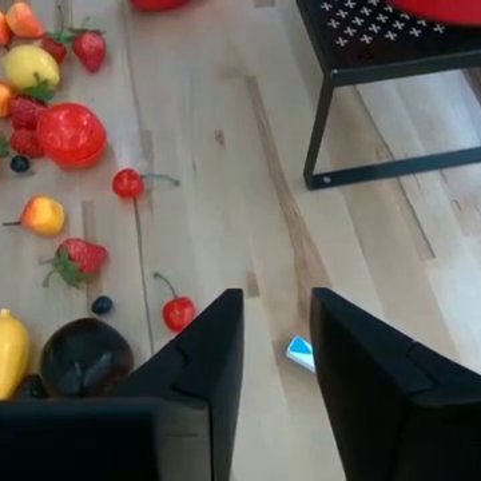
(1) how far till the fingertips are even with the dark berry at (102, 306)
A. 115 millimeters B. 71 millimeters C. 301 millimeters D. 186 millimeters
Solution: D
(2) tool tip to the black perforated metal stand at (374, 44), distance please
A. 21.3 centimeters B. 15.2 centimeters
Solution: A
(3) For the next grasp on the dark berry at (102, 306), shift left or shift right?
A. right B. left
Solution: B
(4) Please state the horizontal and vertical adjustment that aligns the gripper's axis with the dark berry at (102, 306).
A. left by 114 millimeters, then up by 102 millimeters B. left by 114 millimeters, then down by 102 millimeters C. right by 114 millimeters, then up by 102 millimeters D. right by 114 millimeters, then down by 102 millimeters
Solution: B
